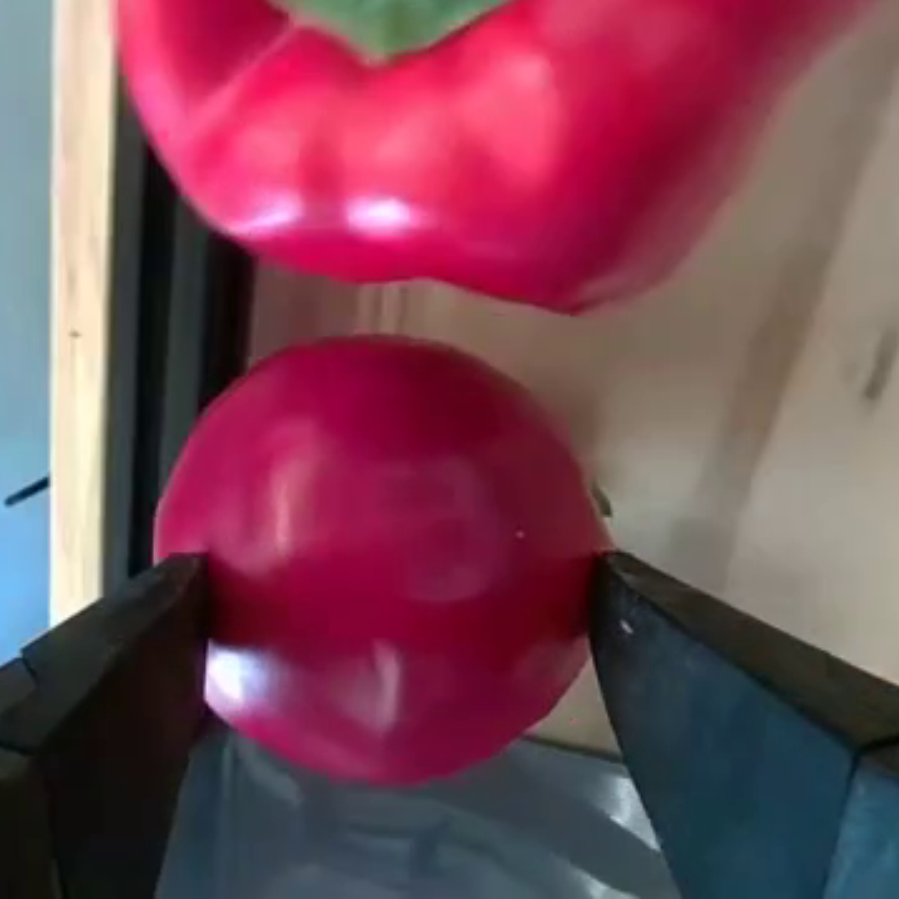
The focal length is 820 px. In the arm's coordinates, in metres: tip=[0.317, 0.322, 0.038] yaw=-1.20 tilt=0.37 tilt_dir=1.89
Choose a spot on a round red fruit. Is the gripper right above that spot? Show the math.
Round red fruit: at (387, 553)
Going straight down, the gripper lands at: (409, 595)
Offset right in the image: about 0.000 m
Offset up in the image: about 0.012 m
Image right, in the arm's axes = (cos(yaw), sin(yaw)) = (cos(-1.20), sin(-1.20)) = (0.362, -0.932)
Image up, in the arm's axes = (-sin(yaw), cos(yaw)) = (0.932, 0.362)
Move = offset right * image right + offset up * image up = 0.000 * (0.362, -0.932) + 0.012 * (0.932, 0.362) = (0.011, 0.004) m
Target = tip + move = (0.317, 0.322) + (0.011, 0.004) = (0.328, 0.326) m
Distance to move = sqrt(0.011^2 + 0.004^2) = 0.012 m
Lined up (within 0.02 m)? 0.012 < 0.02, so yes
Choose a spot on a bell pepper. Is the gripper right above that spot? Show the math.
Bell pepper: at (443, 134)
Going straight down, the gripper lands at: (409, 595)
Offset right in the image: about 0.009 m
Offset up in the image: about 0.057 m
Image right, in the arm's axes = (cos(yaw), sin(yaw)) = (cos(-1.20), sin(-1.20)) = (0.362, -0.932)
Image up, in the arm's axes = (-sin(yaw), cos(yaw)) = (0.932, 0.362)
Move = offset right * image right + offset up * image up = 0.009 * (0.362, -0.932) + 0.057 * (0.932, 0.362) = (0.056, 0.012) m
Target = tip + move = (0.317, 0.322) + (0.056, 0.012) = (0.373, 0.334) m
Distance to move = sqrt(0.056^2 + 0.012^2) = 0.057 m
Lined up (within 0.02 m)? 0.057 >= 0.02, so no
